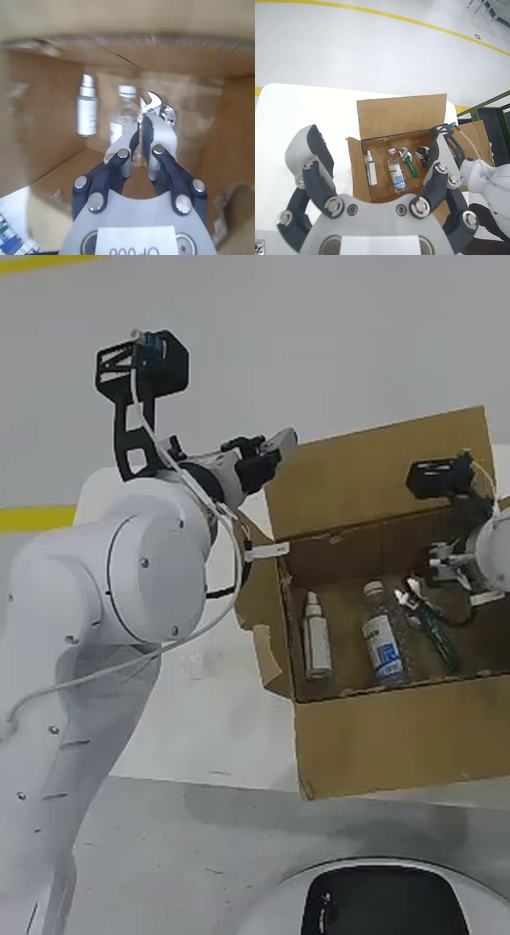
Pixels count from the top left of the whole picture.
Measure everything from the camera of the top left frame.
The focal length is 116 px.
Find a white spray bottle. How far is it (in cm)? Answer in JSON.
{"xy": [87, 114], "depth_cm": 25.5}
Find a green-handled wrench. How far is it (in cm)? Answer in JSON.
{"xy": [151, 103], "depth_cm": 21.6}
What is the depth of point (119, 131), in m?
0.210
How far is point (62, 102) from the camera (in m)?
0.225
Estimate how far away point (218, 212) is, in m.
0.128
